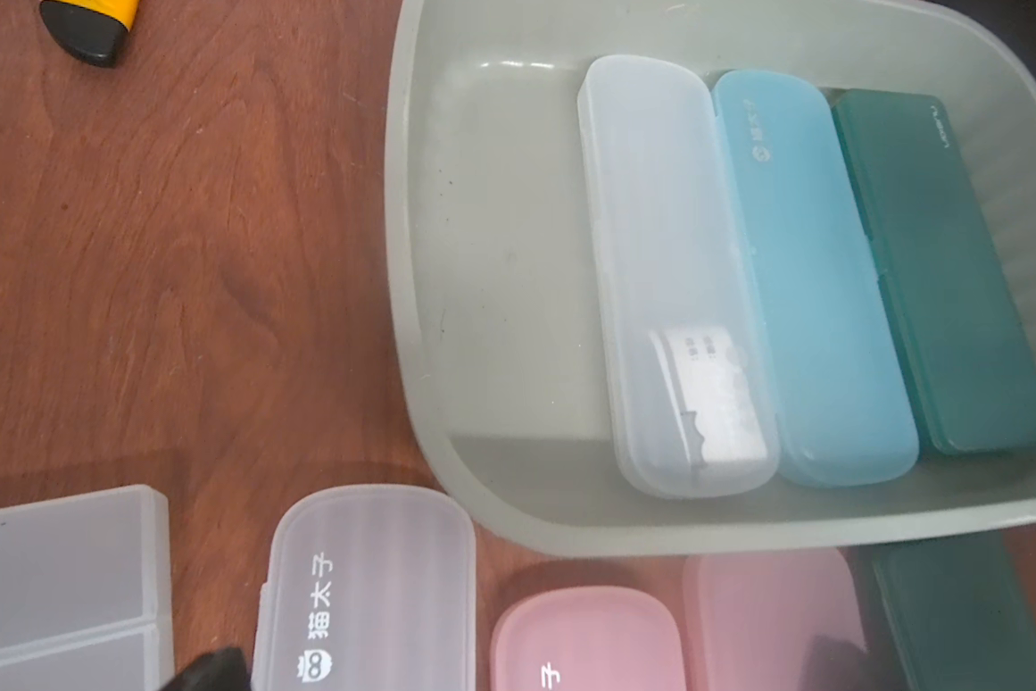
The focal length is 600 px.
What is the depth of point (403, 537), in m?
0.224
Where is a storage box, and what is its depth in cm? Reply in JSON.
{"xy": [518, 7], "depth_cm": 29.6}
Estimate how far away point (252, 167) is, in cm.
27.6
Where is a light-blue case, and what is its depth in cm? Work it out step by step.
Position in the image: (844, 416)
Edges: (781, 74), (854, 484)
Span in pixels = sqrt((854 - 781)**2 + (484 - 74)**2) = 416 px
True span ~ 21.3 cm
Depth = focal length * true span / span in pixels = 600 * 21.3 / 416 = 30.7 cm
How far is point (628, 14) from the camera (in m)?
0.310
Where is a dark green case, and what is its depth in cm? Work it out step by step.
Position in the image: (975, 387)
Edges: (874, 91), (996, 450)
Span in pixels = sqrt((996 - 874)**2 + (450 - 91)**2) = 379 px
True span ~ 19.2 cm
Depth = focal length * true span / span in pixels = 600 * 19.2 / 379 = 30.4 cm
